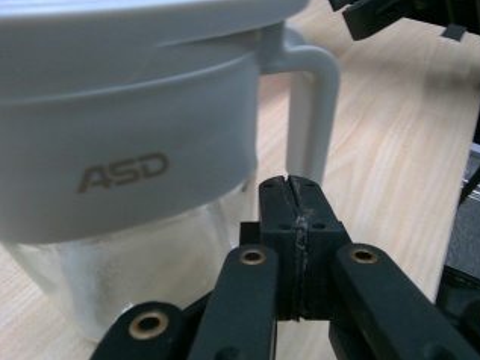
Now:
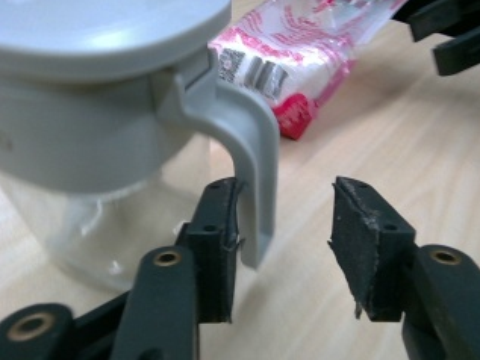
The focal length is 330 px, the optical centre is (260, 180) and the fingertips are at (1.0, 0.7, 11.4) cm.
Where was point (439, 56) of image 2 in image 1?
[349, 18]
